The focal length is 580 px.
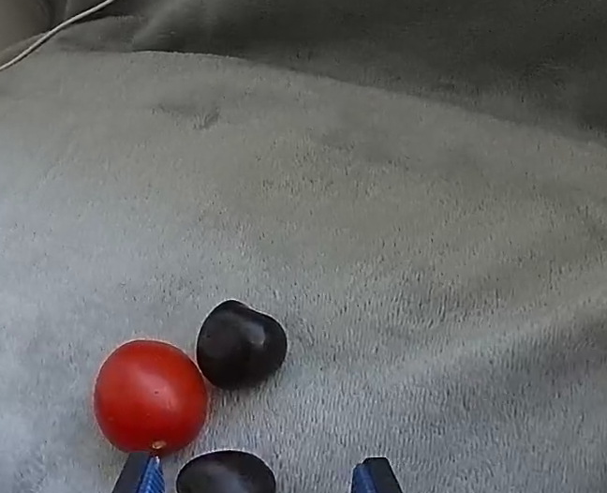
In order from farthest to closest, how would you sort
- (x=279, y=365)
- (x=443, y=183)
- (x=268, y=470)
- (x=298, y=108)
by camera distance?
(x=298, y=108)
(x=443, y=183)
(x=279, y=365)
(x=268, y=470)

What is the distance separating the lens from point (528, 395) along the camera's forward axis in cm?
13.7

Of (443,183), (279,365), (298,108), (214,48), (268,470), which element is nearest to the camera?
(268,470)

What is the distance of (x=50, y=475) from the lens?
0.516ft

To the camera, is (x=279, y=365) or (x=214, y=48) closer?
(x=279, y=365)

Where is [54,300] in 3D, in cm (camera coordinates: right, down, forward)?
(-9.1, 1.8, 19.8)

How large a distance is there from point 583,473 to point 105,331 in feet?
0.50

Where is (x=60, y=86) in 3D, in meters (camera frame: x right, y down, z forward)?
(-0.130, -0.091, 0.289)

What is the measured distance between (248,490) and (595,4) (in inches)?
7.54

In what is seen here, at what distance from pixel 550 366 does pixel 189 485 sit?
0.10 metres

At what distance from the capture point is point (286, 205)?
195mm

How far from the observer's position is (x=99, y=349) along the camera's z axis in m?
0.18

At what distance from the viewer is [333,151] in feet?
0.67

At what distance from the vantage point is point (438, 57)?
0.750 ft

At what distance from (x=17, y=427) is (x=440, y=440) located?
136 millimetres

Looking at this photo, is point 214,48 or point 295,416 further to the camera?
point 214,48

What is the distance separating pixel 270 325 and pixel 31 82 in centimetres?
24.4

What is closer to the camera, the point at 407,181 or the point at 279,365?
the point at 279,365

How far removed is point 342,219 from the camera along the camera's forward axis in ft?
0.61

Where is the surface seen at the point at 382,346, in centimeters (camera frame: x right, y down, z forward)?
(2.2, 2.7, 15.7)

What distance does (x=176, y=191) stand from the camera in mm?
213

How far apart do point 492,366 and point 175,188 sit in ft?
0.43

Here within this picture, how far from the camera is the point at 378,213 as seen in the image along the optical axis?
0.605 feet
